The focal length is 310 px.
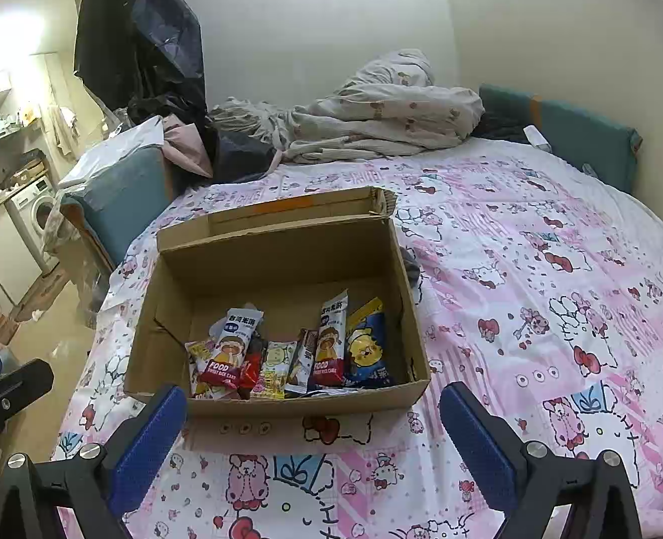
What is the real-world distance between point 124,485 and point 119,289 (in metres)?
0.628

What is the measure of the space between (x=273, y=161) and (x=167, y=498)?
104.2 centimetres

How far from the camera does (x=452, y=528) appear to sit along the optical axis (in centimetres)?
17.7

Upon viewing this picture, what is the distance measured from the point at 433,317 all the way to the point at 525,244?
0.263m

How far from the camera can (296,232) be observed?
340 millimetres

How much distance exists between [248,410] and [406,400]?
0.149 metres

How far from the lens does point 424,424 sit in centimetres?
27.2

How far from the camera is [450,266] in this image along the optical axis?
445 millimetres

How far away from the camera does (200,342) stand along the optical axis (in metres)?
0.353

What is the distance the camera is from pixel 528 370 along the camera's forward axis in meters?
0.281

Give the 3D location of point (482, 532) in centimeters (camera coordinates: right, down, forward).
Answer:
(13.5, 21.7, 16.7)

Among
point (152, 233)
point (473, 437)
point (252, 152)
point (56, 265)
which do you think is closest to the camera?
point (473, 437)

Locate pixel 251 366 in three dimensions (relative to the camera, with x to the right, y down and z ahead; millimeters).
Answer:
(-86, 104, 313)

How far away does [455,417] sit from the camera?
0.313 feet

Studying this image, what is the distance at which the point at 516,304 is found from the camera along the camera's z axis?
361mm

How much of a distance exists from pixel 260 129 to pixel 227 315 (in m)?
1.037

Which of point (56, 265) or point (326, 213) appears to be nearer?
point (326, 213)

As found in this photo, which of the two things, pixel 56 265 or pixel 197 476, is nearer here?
pixel 197 476

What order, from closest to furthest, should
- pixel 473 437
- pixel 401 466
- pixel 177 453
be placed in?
pixel 473 437, pixel 401 466, pixel 177 453

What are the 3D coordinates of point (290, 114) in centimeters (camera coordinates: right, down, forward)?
(-16.9, -68.1, 122.7)

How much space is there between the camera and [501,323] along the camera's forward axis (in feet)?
1.122

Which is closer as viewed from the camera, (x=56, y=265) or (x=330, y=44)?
(x=330, y=44)

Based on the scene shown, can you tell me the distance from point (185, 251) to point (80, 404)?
303 mm
